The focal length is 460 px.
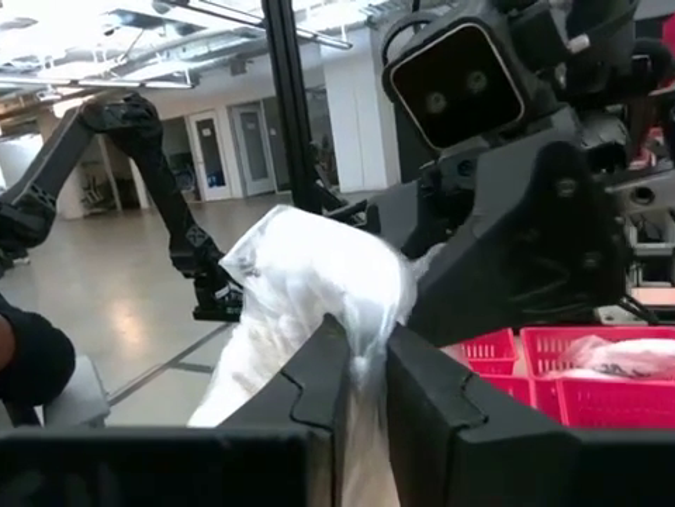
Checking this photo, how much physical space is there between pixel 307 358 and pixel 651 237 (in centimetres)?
233.5

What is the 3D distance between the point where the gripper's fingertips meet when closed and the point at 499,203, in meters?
0.066

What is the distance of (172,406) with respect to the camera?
2.222 m

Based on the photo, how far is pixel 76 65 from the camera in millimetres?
4863

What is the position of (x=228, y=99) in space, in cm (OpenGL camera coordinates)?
(-127.6, 179.3, -521.6)

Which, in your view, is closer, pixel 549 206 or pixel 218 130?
pixel 549 206

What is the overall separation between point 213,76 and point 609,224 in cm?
564.7

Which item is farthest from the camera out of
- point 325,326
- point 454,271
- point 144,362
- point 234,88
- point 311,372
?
point 234,88

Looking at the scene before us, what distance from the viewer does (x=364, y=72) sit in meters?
4.975

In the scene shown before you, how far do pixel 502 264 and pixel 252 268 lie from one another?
0.250 feet

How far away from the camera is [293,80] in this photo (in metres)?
0.652

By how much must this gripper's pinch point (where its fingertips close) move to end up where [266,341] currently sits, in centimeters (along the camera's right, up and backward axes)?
(-2.3, -0.3, -0.5)

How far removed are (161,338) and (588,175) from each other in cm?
321.0

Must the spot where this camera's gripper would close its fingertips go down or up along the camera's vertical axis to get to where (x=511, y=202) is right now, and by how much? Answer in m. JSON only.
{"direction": "up", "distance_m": 0.035}

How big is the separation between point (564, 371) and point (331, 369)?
432 millimetres

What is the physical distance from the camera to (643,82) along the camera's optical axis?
0.204 meters

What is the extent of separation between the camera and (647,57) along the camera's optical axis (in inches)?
8.05

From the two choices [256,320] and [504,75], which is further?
[504,75]

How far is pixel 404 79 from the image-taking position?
0.182 meters

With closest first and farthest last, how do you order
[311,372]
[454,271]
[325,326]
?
[311,372], [325,326], [454,271]

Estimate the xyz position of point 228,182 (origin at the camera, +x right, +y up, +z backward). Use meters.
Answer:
(-1.320, 0.855, -5.403)

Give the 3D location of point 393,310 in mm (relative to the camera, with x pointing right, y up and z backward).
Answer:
(12, -12, -97)

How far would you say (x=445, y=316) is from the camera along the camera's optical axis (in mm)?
129

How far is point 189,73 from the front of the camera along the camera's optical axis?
17.073 ft

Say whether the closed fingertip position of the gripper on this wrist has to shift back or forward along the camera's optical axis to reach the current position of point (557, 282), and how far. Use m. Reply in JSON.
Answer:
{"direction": "forward", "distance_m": 0.040}

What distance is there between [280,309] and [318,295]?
0.012 metres

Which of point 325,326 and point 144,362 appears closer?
point 325,326
